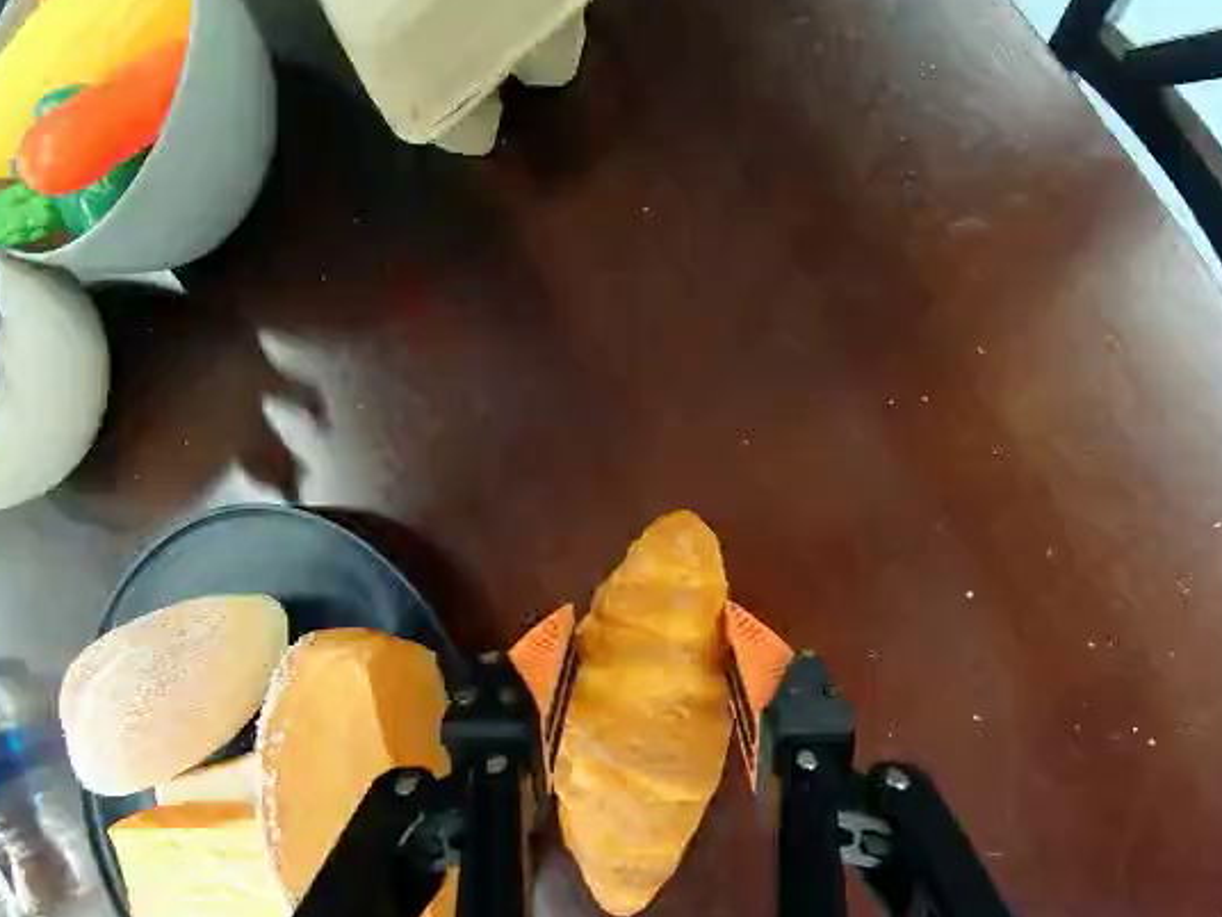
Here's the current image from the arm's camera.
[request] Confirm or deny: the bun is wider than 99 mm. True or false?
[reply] false
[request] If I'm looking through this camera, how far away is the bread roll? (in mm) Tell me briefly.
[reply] Approximately 188 mm.
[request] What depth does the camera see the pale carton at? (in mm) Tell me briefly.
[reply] Looks like 187 mm.
